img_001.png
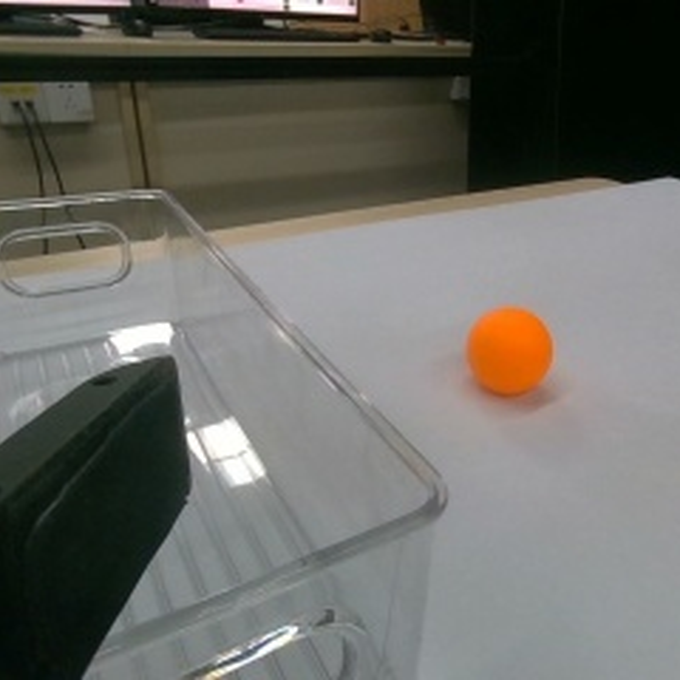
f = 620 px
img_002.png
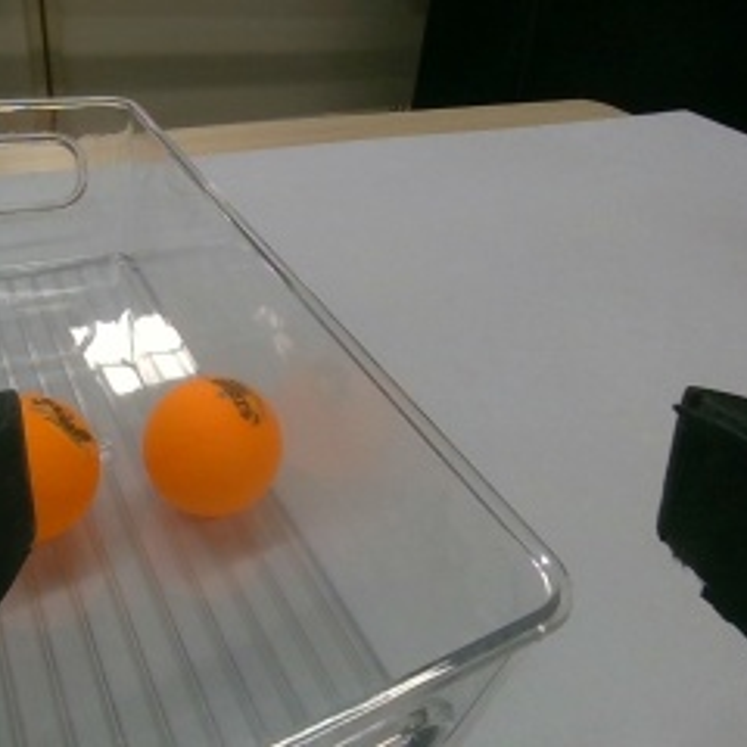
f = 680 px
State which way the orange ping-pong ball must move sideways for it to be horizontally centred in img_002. right
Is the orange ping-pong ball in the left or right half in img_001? right
